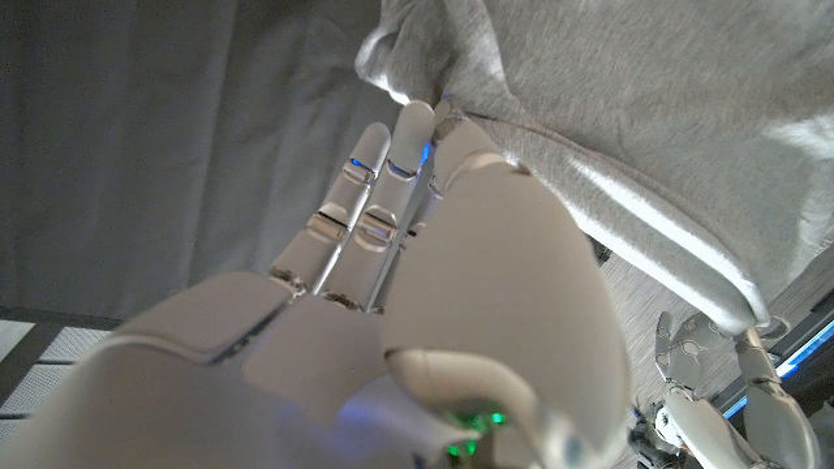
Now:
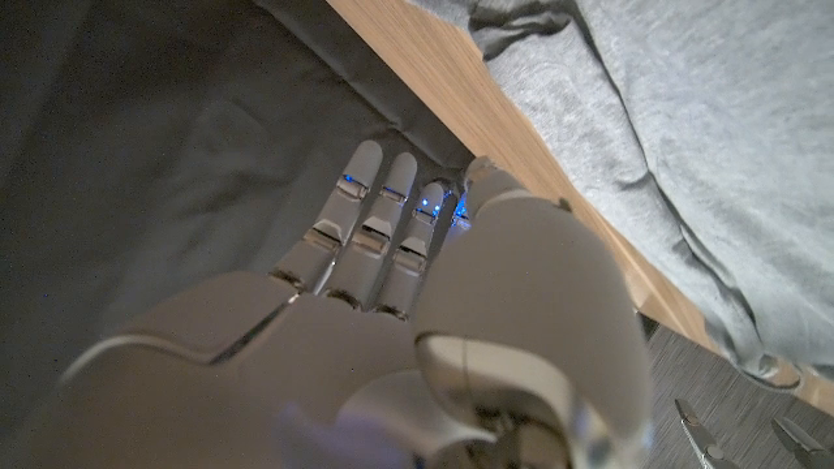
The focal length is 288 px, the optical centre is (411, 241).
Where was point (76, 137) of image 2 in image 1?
[246, 55]
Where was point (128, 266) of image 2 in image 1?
[281, 138]
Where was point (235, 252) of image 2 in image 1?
[336, 124]
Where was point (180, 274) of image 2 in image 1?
[308, 141]
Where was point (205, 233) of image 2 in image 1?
[318, 113]
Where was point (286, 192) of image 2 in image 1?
[362, 78]
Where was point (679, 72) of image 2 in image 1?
out of view
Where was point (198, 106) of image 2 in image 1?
[305, 22]
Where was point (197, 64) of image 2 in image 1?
out of view
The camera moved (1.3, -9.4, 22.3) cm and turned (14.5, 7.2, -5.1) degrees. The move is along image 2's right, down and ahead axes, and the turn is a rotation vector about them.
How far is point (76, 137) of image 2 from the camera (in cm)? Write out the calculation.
Match in image 1: (246, 55)
Lens distortion: small, but non-square pixels can throw off triangulation
Estimated depth ~ 28.7 cm
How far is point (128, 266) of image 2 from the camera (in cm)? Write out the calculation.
Match in image 1: (281, 138)
Lens distortion: small
With the camera's turn undone = (281, 138) rotated by (-14.5, -7.2, 5.1) degrees = (251, 198)
Shift in x = 251 - 128 = 123 px
Pixels from centre = 251 - 411 = -160 px
Depth = (focal length * move right - pixels from centre * move ahead) / shift = (288 * 1.3 - (-160) * 22.3) / 123 = (374.4 - (-3568)) / 123 = 3942.4 / 123 = 32.1 cm
